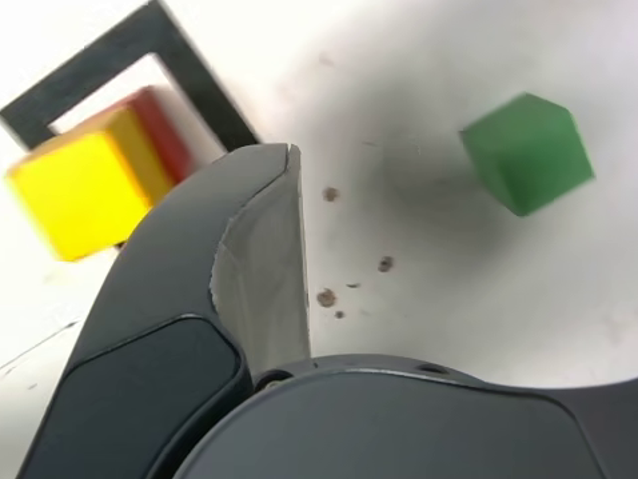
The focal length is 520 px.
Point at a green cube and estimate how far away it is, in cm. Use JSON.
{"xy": [525, 147], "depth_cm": 23.7}
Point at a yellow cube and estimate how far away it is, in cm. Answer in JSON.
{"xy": [91, 183], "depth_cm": 18.1}
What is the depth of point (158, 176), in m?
0.205
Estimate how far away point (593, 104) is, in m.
0.276
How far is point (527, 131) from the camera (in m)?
0.239
